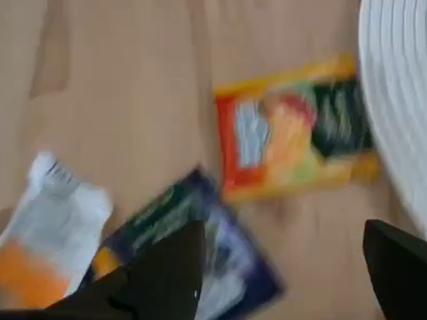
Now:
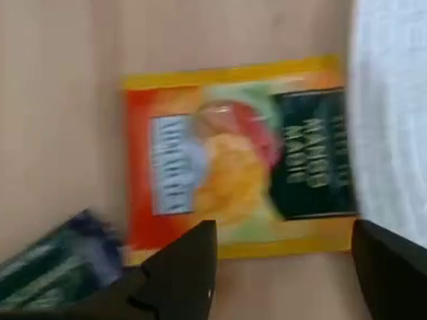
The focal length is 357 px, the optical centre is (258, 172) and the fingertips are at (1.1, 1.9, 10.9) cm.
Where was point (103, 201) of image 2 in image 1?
[206, 161]
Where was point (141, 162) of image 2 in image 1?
[228, 136]
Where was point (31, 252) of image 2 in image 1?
[161, 199]
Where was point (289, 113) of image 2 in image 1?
[321, 95]
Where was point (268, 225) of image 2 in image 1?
[314, 168]
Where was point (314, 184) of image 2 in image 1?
[342, 137]
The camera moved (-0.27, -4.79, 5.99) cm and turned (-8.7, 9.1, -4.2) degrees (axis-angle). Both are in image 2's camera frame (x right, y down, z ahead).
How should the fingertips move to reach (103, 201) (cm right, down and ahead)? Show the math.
Same point in image 1: (206, 161)
Lens distortion: small
With the camera's turn undone = (206, 161) rotated by (8.7, -9.1, 4.2) degrees = (148, 98)
Disparity in y = 98 - 201 = -103 px
Pixels from centre = 98 - 172 = -74 px
Depth = (focal length × move down - pixels from centre × move ahead) / disparity = (357 × (-4.79) - (-74) × 5.99) / (-103) = (-1710.03 - (-443.26)) / (-103) = -1266.77 / (-103) = 12.3 cm
Right of the camera = (x - centre x) × depth / focal length = (103 - 258) × 12.3 / 357 = -5.3 cm
Down from the camera = (y - centre y) × depth / focal length = (201 - 172) × 12.3 / 357 = 1.0 cm
From the fingertips = (right, down, depth) - fingertips = (-5.3, 1.0, 12.3) - (1.1, 1.9, 10.9) = (-6.4, -0.9, 1.4) cm
Between the fingers? no
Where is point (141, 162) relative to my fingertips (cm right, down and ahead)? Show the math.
Same point in image 1: (228, 136)
Lens distortion: small
With the camera's turn undone = (228, 136) rotated by (8.7, -9.1, 4.2) degrees = (173, 74)
Disparity in y = 74 - 162 = -88 px
Pixels from centre = 74 - 172 = -98 px
Depth = (focal length × move down - pixels from centre × move ahead) / disparity = (357 × (-4.79) - (-98) × 5.99) / (-88) = (-1710.03 - (-587.02)) / (-88) = -1123.01 / (-88) = 12.8 cm
Right of the camera = (x - centre x) × depth / focal length = (141 - 258) × 12.8 / 357 = -4.2 cm
Down from the camera = (y - centre y) × depth / focal length = (162 - 172) × 12.8 / 357 = -0.4 cm
From the fingertips = (right, down, depth) - fingertips = (-4.2, -0.4, 12.8) - (1.1, 1.9, 10.9) = (-5.3, -2.3, 1.9) cm
Between the fingers? no
